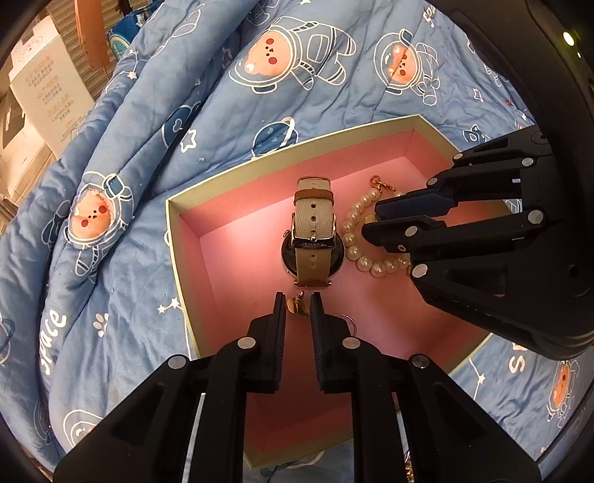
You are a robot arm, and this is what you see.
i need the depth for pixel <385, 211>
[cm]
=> 14.3
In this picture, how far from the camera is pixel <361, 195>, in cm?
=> 16.5
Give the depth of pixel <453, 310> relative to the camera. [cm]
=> 6.3
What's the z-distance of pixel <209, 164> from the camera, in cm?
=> 18.4
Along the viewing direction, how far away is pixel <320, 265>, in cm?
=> 10.6
